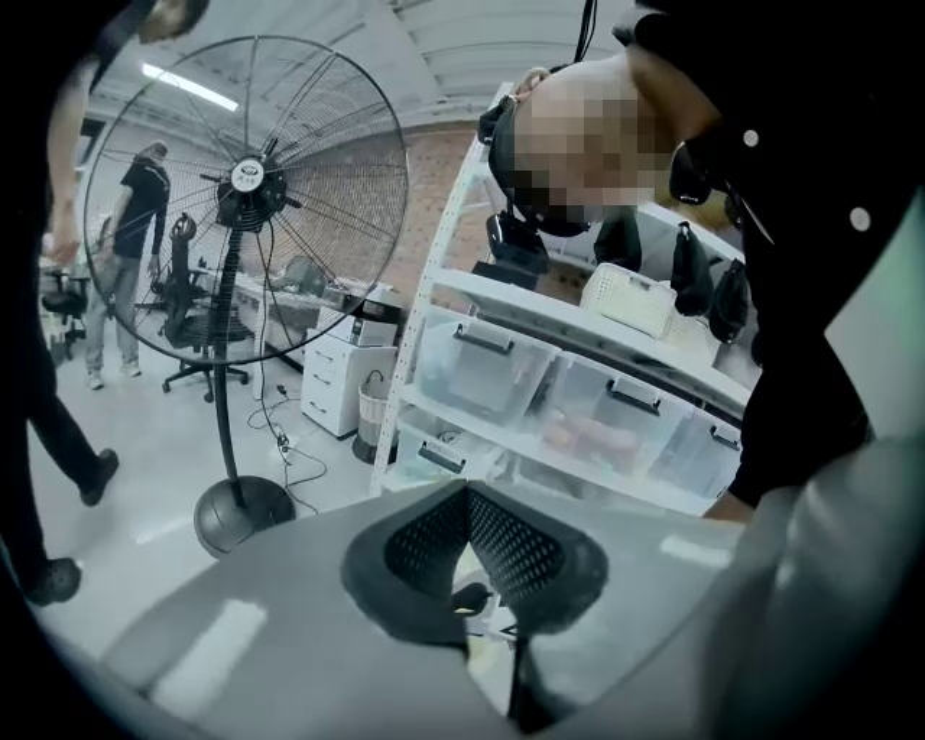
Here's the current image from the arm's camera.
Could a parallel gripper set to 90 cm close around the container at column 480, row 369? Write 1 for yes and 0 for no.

1

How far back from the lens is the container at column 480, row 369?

Roughly 63.2 cm

